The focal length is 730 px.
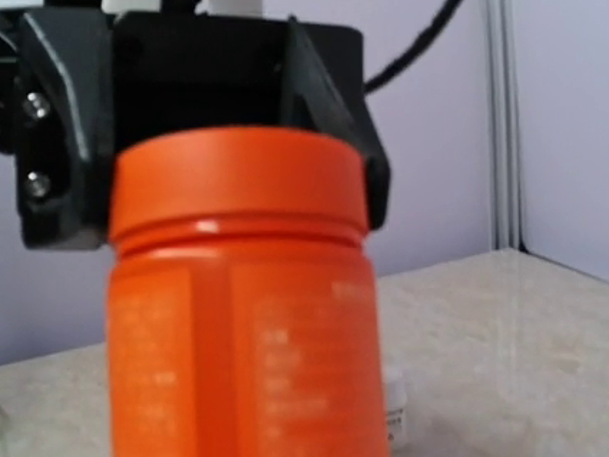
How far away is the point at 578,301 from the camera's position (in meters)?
0.793

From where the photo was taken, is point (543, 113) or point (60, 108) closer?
point (60, 108)

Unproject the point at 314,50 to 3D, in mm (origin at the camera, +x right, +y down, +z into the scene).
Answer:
(3, -47, 189)

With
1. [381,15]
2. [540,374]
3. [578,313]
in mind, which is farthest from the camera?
[381,15]

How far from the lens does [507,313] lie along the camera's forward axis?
784mm

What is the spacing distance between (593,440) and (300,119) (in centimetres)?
43.6

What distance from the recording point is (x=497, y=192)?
1.048 meters

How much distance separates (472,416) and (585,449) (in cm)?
10.1

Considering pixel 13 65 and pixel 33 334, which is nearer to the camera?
pixel 13 65

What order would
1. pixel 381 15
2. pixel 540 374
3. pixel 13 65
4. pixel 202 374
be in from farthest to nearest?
pixel 381 15 > pixel 540 374 > pixel 13 65 > pixel 202 374

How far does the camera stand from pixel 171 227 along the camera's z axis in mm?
120

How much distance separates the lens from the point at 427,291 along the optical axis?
87.5cm

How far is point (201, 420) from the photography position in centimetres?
11.1

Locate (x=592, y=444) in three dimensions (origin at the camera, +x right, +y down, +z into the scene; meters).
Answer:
(0.218, 0.163, 0.516)

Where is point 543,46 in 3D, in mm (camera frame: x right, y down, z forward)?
(315, -242, 926)

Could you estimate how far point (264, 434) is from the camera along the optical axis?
11.1cm

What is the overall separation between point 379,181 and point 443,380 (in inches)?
21.05

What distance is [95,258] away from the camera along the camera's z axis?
85.3cm

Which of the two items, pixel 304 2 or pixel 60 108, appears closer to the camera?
pixel 60 108

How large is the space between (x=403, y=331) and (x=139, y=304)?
2.183ft

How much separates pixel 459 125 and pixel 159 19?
85.8cm

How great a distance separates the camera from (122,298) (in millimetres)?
123
